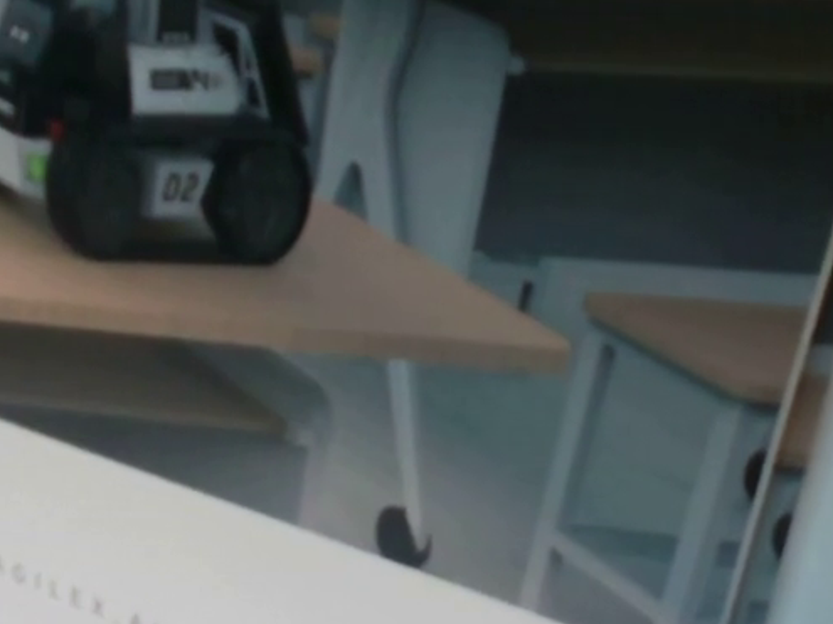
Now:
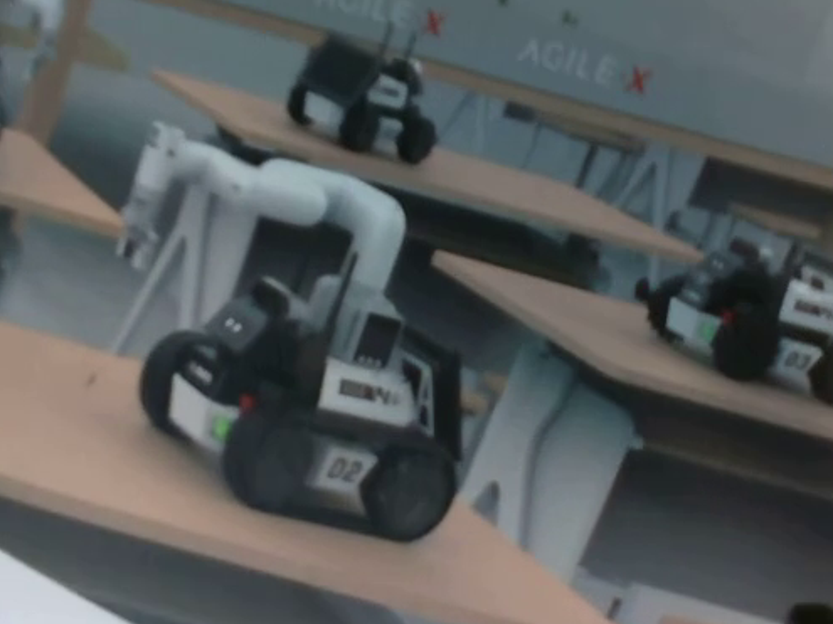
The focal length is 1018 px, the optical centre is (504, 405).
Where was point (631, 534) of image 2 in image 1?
[530, 193]
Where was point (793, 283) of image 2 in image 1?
out of view
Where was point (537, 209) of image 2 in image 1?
out of view
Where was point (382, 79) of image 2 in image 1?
out of view
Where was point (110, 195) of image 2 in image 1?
out of view
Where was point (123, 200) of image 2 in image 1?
out of view
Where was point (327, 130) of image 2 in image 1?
out of view
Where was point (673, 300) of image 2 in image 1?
out of view
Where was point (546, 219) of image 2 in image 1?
out of view
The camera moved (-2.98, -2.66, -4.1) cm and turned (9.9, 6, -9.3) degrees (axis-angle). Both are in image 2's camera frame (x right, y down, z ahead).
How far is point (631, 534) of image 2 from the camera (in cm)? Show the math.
Same point in image 1: (530, 193)
Lens distortion: small
With the camera's turn undone = (530, 193) rotated by (-9.9, -6, 9.3) degrees = (443, 369)
Parallax in x = 443 − 631 = -188 px
Pixels from centre = 443 − 504 = -61 px
Depth = (focal length × move right − pixels from centre × move ahead) ÷ parallax = (1018 × (-2.98) − (-61) × (-4.1)) ÷ (-188) = (-3033.64 − 250.1) ÷ (-188) = -3283.74 ÷ (-188) = 17.5 cm
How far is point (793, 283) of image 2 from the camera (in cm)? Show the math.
Same point in image 1: out of view, so can't triangulate
Depth ≈ 16.7 cm
